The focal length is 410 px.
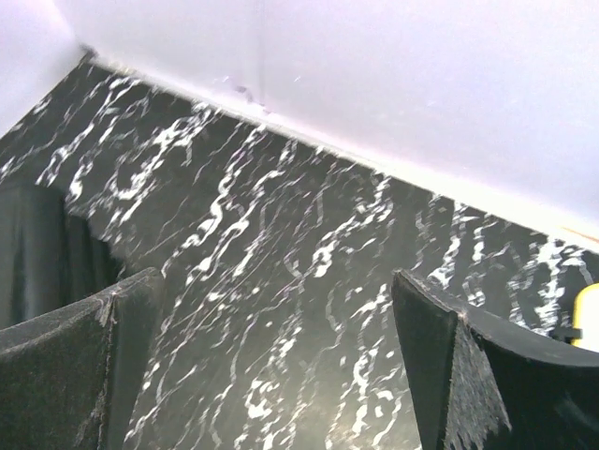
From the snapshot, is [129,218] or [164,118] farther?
[164,118]

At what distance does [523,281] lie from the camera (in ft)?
1.794

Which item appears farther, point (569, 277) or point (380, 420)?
point (569, 277)

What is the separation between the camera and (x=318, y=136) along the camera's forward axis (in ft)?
2.159

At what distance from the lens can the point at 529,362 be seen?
0.063 meters

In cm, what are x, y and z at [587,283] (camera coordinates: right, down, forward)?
(38.9, 7.9, 54.5)

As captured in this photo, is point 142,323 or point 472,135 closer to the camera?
point 142,323

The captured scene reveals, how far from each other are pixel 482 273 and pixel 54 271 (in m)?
0.510

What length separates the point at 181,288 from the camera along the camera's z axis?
538 millimetres

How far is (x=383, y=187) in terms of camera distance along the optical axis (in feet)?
2.026

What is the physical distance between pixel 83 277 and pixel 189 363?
0.165 m

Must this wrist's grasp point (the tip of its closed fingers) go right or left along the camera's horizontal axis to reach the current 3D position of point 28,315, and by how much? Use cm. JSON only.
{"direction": "left", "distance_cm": 21.9}

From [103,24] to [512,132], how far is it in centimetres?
67.2

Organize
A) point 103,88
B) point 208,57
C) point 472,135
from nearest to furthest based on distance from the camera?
point 472,135, point 208,57, point 103,88

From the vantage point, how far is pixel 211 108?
27.29 inches

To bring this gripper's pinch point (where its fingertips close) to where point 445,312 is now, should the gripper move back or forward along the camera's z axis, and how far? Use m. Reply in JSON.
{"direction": "back", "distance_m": 0.051}

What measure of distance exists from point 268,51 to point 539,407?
594 millimetres

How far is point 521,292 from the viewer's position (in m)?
0.539

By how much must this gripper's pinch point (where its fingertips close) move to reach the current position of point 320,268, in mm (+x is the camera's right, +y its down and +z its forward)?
(37, 40, 405)

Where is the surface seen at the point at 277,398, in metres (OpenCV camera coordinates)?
(-0.026, 0.204, 0.474)

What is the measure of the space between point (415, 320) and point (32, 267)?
0.356m

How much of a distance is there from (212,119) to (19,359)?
0.649 meters

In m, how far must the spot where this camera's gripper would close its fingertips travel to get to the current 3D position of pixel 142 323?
0.048

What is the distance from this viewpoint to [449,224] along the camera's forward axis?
0.589 meters

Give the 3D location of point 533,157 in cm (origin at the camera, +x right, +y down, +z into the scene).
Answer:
(30.3, -8.7, 52.4)

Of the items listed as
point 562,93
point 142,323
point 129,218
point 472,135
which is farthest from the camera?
point 129,218

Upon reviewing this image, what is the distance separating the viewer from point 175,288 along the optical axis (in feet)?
1.765
